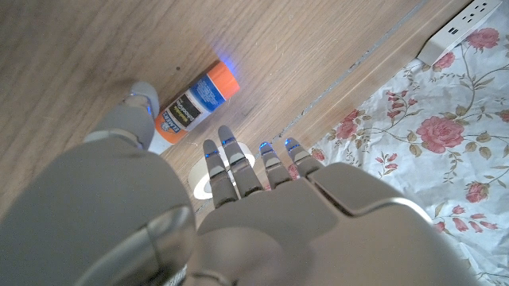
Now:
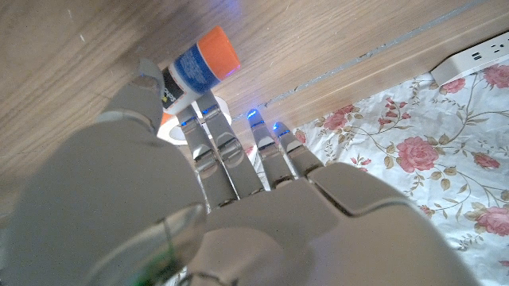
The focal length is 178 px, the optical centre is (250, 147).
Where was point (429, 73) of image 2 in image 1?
[416, 58]
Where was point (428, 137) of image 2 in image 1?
[444, 114]
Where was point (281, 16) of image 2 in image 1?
[279, 61]
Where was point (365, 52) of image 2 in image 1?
[353, 63]
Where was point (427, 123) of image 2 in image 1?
[436, 101]
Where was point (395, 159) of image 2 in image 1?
[421, 144]
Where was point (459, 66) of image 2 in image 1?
[441, 44]
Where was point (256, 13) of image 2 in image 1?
[260, 66]
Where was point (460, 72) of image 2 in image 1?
[445, 48]
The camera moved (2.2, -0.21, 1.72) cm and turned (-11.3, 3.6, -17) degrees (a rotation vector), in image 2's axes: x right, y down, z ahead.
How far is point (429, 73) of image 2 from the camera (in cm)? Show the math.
Same point in image 1: (416, 58)
Lens distortion: small, but non-square pixels can throw off triangulation
Estimated depth ~ 47.2 cm
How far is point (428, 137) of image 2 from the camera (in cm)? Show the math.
Same point in image 1: (444, 114)
Lens distortion: small
With the camera's turn undone = (444, 114) rotated by (11.3, -3.6, 17) degrees = (431, 136)
Disparity in x = 431 - 428 = 3 px, too small to triangulate
Estimated depth ~ 43.2 cm
